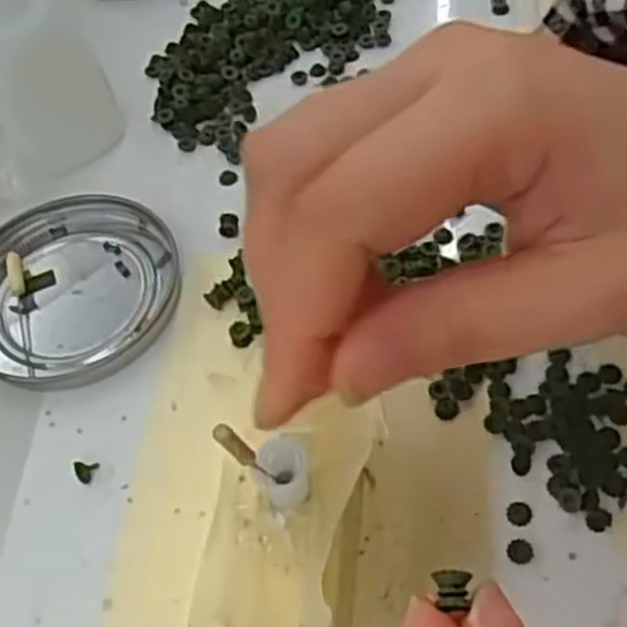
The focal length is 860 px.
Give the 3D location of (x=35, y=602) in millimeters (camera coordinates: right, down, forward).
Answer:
(-80, 84, 254)

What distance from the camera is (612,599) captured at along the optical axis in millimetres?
230

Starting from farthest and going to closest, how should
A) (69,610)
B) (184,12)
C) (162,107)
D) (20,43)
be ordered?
1. (184,12)
2. (162,107)
3. (20,43)
4. (69,610)

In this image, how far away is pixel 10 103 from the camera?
326 millimetres

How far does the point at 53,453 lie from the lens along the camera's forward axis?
280 mm

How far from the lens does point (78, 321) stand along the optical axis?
0.307 m

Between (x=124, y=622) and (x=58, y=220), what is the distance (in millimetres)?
157

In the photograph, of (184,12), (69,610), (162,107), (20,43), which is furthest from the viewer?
(184,12)

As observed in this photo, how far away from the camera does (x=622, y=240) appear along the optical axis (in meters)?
0.166

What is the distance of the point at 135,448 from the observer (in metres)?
0.276

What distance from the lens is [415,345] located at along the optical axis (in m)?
0.164

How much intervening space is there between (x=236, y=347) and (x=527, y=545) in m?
0.115

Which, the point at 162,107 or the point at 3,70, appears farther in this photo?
the point at 162,107

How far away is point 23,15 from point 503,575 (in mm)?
248

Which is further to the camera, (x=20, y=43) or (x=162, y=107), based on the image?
(x=162, y=107)

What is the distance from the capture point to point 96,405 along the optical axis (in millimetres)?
287

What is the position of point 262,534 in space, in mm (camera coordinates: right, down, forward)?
(-13, 57, 220)

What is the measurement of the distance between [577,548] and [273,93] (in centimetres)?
22.0

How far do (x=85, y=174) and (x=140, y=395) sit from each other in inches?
4.26

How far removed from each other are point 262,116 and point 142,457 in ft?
0.511

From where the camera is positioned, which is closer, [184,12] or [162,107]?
[162,107]

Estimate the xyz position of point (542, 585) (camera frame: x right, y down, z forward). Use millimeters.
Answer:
(64, 76, 235)

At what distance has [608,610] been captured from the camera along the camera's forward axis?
0.228 metres
